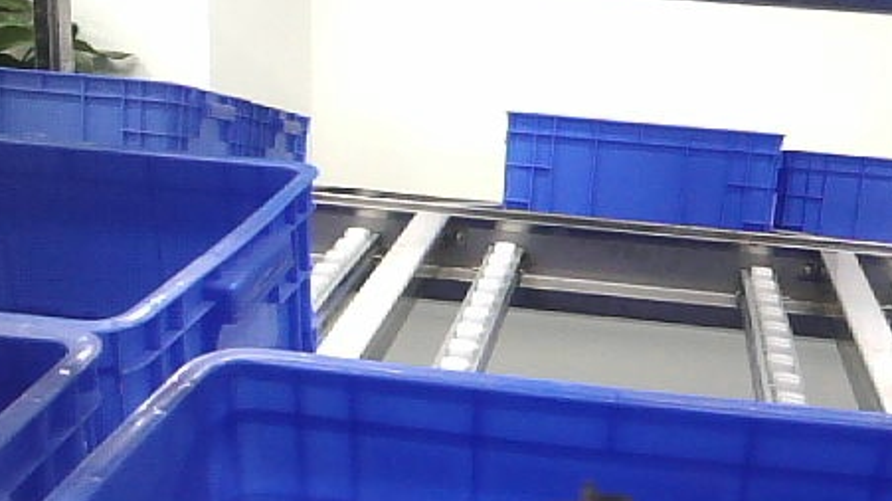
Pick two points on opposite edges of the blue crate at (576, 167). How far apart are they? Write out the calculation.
True size ~ 42.6 cm
Edges: (507, 161), (775, 183)
Size in the image = sqrt((775 - 507)**2 + (183 - 161)**2) = 269 px
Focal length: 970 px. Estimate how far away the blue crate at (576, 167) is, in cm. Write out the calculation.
Distance from the camera = focal length * true size / size in the image = 970 * 42.6 / 269 = 153.6 cm
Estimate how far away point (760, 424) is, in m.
0.48
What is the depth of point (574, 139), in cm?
154.1
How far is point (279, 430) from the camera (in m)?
0.51
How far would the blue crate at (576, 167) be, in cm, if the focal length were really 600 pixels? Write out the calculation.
Distance from the camera = focal length * true size / size in the image = 600 * 42.6 / 269 = 95.0 cm
